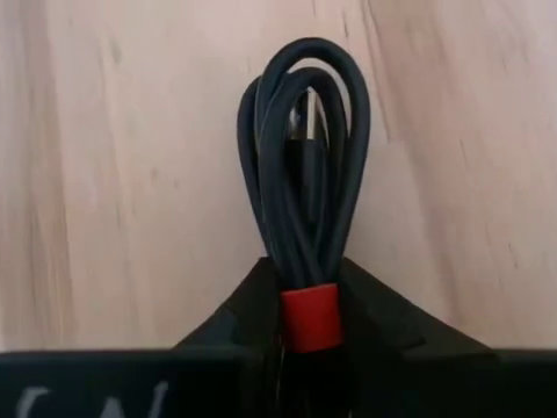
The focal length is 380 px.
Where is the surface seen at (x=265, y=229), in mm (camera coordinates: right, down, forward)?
(-3, 5, 95)

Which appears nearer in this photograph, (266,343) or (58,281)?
(266,343)

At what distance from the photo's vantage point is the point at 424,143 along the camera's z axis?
0.335 feet

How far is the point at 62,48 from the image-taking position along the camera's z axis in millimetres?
111

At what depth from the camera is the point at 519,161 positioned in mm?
100

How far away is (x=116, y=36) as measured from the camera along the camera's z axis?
11.1 centimetres

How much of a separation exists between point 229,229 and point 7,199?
6.7 cm

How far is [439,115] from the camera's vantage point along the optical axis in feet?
0.336

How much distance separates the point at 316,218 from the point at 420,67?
53 millimetres

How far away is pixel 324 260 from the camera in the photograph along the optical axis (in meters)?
0.090

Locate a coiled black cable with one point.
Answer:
[298,199]

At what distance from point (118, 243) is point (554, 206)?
0.118m

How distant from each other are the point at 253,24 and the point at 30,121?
0.072 m

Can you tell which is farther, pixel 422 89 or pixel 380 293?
pixel 422 89

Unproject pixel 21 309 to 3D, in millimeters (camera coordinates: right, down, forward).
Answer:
(-74, 29, 105)

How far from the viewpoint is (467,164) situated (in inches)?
3.97

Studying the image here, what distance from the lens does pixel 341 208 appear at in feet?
0.301

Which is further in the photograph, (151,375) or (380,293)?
(380,293)
